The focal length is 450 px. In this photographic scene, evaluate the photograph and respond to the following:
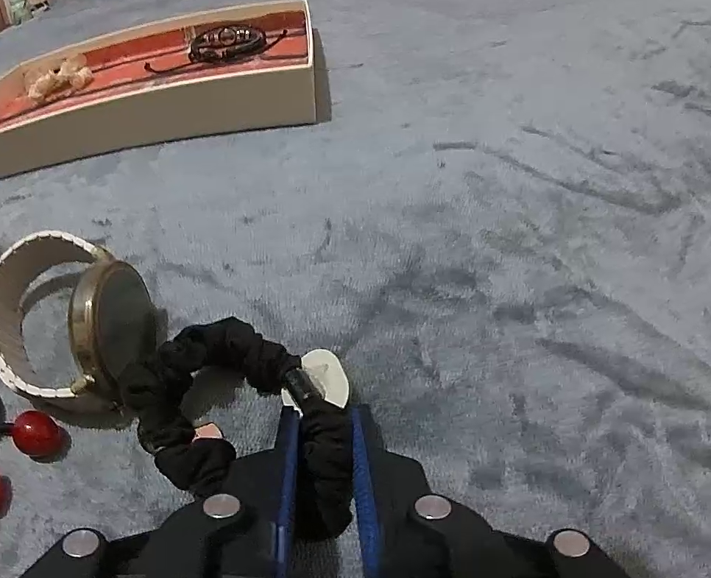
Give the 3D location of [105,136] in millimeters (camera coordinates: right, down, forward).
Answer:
(-142, -90, 224)

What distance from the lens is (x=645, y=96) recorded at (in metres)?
0.252

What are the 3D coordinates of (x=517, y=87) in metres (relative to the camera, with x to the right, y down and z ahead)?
(0.109, -0.133, 0.267)

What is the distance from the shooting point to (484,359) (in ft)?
0.448

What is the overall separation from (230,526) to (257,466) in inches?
0.81

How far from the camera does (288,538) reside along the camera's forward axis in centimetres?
6.9

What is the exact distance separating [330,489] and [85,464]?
0.075 metres

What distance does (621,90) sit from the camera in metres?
0.260

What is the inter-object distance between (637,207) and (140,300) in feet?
0.707

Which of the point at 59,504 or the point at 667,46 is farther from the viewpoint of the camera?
the point at 667,46

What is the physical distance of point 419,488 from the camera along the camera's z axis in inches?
3.31

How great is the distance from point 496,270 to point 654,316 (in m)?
0.066

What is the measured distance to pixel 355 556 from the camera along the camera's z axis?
98 mm

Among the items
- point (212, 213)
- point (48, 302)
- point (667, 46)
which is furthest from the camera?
point (667, 46)

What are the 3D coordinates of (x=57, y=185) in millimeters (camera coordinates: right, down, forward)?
(-165, -60, 211)

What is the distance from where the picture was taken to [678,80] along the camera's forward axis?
25.6 centimetres

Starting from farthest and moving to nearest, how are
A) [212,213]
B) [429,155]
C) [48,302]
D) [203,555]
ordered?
[429,155] → [212,213] → [48,302] → [203,555]

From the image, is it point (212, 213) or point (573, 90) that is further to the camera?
point (573, 90)

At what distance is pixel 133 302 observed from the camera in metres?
0.134

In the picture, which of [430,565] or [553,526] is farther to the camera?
[553,526]

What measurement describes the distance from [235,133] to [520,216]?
15.7cm

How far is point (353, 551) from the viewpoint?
0.099 m

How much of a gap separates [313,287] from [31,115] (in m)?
0.349
